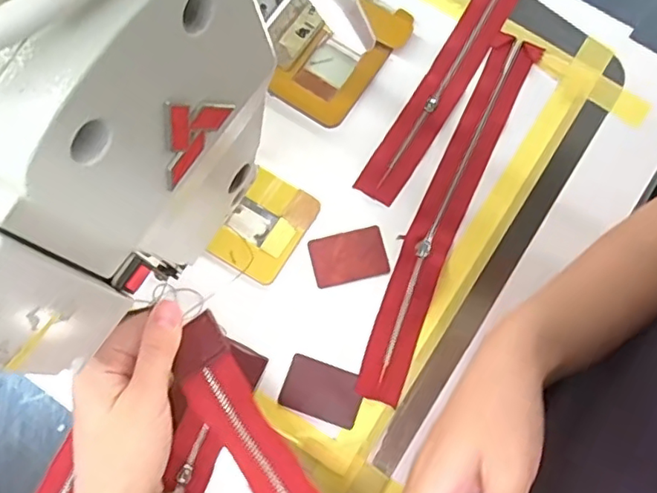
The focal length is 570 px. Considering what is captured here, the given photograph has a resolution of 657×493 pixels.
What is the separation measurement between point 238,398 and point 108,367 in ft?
0.224

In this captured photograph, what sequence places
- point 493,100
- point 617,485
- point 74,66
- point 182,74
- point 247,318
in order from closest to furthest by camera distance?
point 74,66
point 182,74
point 617,485
point 247,318
point 493,100

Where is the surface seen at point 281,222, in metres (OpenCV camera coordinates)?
(-0.033, -0.017, 0.402)

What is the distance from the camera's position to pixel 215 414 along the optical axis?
300 mm

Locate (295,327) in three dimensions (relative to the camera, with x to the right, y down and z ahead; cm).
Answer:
(-2.2, 5.5, 38.8)

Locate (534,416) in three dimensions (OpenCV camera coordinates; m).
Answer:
(0.102, 0.084, 0.283)

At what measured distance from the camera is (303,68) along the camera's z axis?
0.433m

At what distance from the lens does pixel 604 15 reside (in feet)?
1.486

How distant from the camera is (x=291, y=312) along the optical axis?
39.0 centimetres

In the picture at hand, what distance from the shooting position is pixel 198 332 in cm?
30.8

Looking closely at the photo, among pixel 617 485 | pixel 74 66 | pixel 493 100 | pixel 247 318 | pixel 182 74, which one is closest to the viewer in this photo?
pixel 74 66

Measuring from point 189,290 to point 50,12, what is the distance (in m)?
0.272

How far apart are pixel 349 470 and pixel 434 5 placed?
351 mm

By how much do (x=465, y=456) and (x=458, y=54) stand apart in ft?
0.995

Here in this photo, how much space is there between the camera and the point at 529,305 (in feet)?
1.034

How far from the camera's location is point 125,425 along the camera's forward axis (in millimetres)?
287

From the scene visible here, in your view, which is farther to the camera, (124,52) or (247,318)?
(247,318)

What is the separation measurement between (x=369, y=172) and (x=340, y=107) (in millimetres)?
55

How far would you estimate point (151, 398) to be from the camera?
0.294m

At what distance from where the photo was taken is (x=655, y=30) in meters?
0.450

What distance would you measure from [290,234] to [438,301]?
11.2cm

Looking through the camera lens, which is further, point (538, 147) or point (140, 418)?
point (538, 147)

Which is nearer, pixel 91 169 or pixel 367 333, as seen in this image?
pixel 91 169
